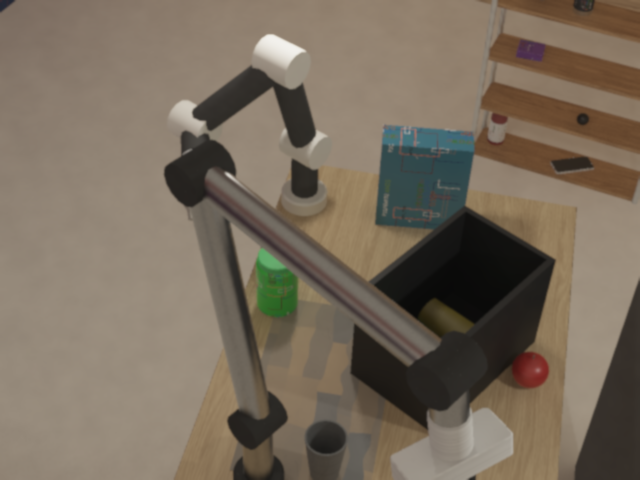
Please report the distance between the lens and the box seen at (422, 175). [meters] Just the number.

2.13

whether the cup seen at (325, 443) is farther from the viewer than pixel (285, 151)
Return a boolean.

False

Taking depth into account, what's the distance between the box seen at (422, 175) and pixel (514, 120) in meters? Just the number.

2.00

